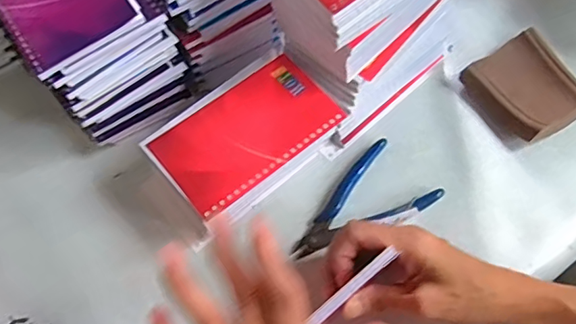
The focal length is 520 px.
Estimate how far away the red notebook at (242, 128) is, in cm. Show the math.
Edges: (178, 192), (312, 81)
Actual size across the line of sight ≈ 13.2 cm
Size in pixels = √((312 − 178)² + (192 − 81)²) = 174 px
Distance = focal length × actual size ÷ size in pixels = 520 × 13.2 ÷ 174 = 39.4 cm
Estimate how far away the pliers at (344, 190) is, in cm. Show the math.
Edges: (292, 256), (444, 191)
Actual size across the line of sight ≈ 13.1 cm
Size in pixels = √((444 − 292)² + (256 − 191)²) = 165 px
Distance = focal length × actual size ÷ size in pixels = 520 × 13.1 ÷ 165 = 41.3 cm
